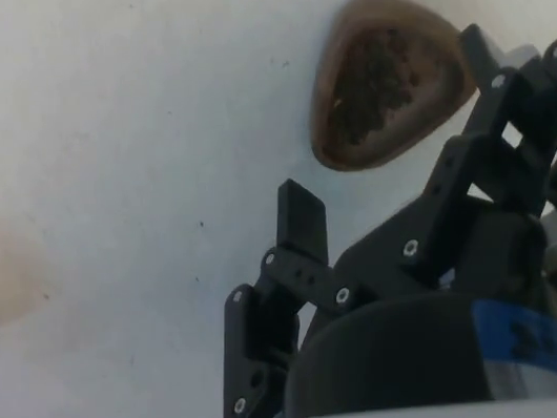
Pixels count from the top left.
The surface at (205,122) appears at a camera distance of 13.7 inches.
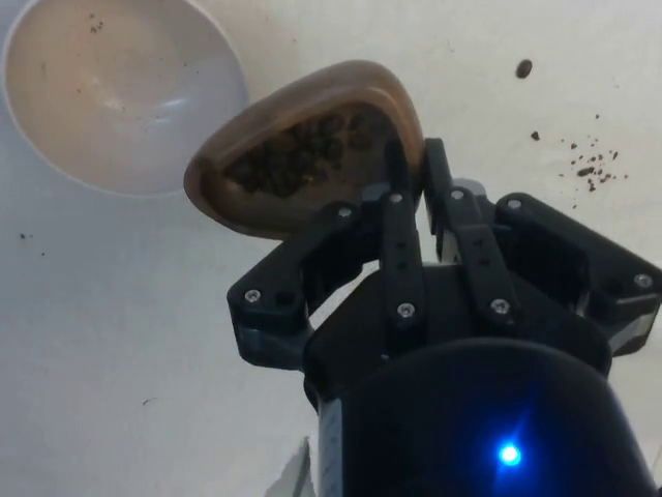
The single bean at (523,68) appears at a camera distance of 15.7 inches.
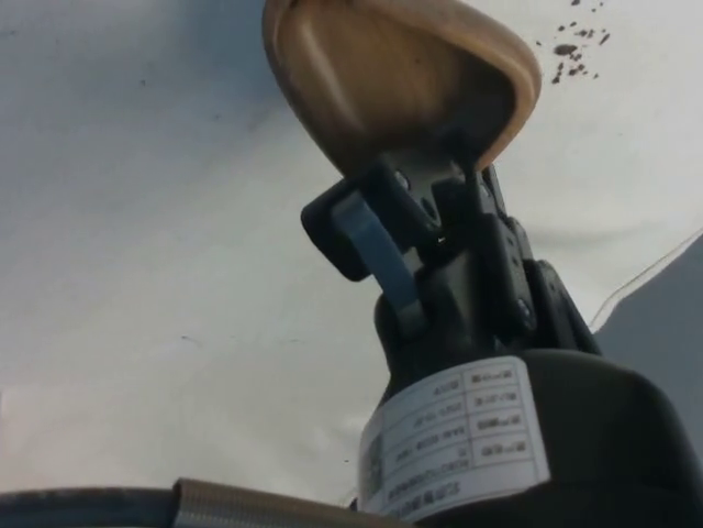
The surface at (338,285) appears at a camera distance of 16.5 inches.
